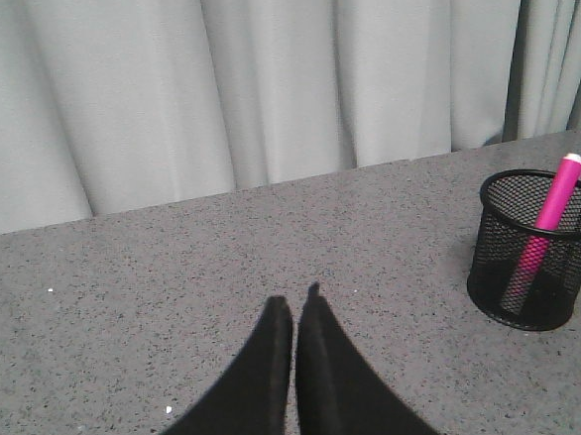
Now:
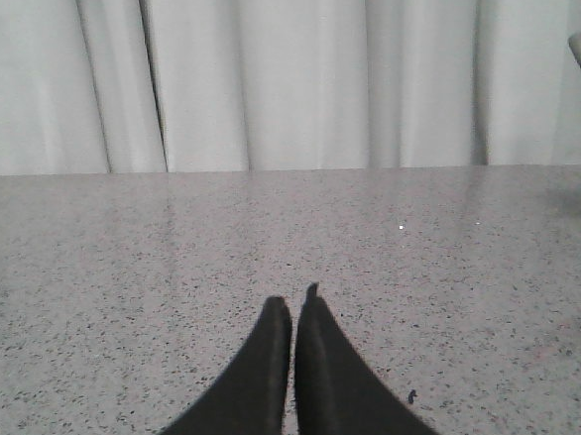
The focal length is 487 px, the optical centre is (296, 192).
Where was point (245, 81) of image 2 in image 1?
[62, 112]
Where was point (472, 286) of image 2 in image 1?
hidden
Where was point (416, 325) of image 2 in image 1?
out of view
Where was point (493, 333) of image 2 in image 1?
out of view
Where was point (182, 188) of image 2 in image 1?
[5, 272]
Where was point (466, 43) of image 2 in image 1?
[325, 44]
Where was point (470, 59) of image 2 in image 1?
[331, 60]
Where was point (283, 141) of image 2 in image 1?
[127, 174]
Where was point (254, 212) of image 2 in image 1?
[103, 312]
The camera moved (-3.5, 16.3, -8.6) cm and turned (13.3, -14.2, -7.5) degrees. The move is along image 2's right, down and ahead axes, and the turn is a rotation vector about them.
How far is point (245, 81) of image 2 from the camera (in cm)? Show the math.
Match in image 1: (62, 112)
Lens distortion: small
With the camera's turn undone = (62, 112) rotated by (-13.3, 14.2, 7.5) degrees = (204, 208)
Parallax in y = 208 - 81 = 127 px
Pixels from centre = 208 - 192 = 16 px
Depth = (focal length · move down - pixels from centre · move ahead) / parallax = (487 · 16.3 - 16 · (-8.6)) / 127 = (7938.1 - (-137.6)) / 127 = 8075.7 / 127 = 63.6 cm
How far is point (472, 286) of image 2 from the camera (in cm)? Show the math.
Match in image 1: hidden, so can't triangulate
Depth ≈ 34.9 cm
